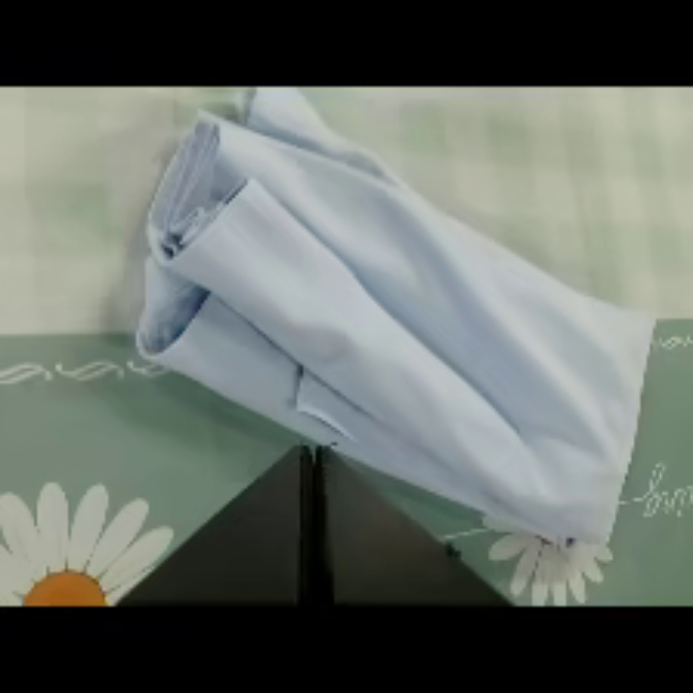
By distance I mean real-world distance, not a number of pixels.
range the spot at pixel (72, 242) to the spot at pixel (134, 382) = 74 millimetres
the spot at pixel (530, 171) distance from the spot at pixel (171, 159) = 264 millimetres
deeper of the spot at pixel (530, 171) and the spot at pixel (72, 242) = the spot at pixel (530, 171)
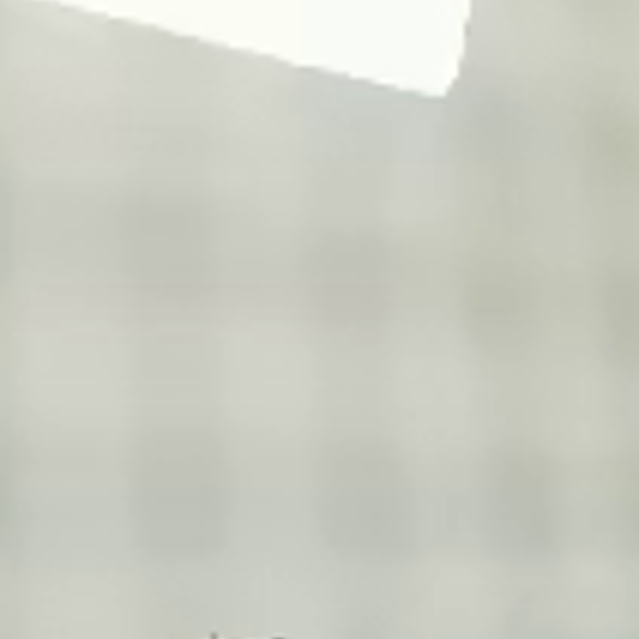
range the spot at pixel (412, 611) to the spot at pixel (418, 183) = 158 millimetres
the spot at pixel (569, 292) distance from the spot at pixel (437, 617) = 151 millimetres
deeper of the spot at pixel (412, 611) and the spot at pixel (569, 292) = the spot at pixel (569, 292)
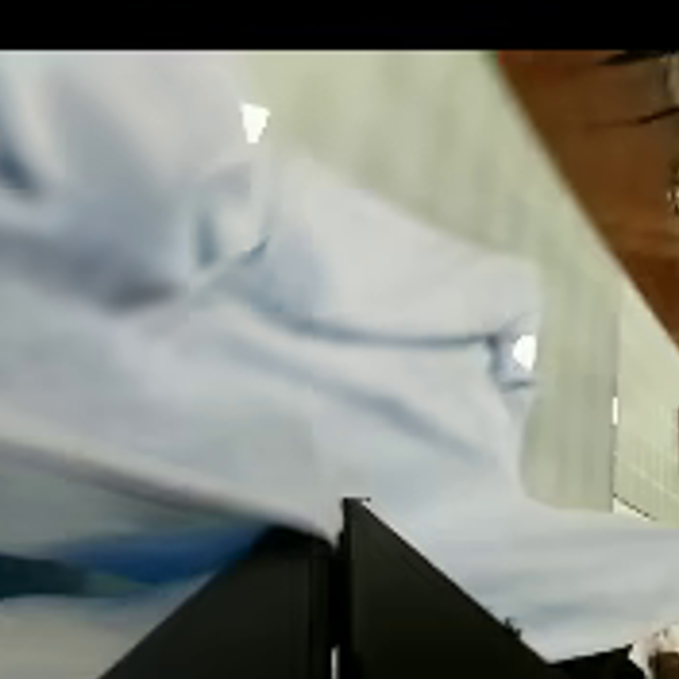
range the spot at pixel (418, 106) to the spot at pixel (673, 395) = 650 millimetres
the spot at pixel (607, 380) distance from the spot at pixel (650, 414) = 167 millimetres
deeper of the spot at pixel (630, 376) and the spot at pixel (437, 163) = the spot at pixel (630, 376)
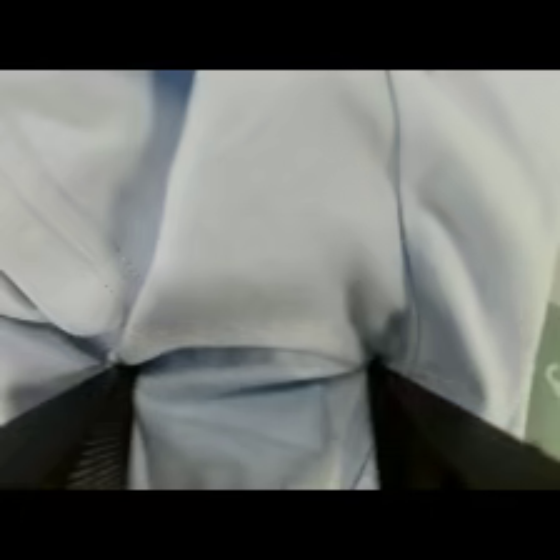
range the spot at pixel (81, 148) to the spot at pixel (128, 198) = 12 millimetres
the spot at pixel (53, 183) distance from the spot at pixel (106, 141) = 12 millimetres
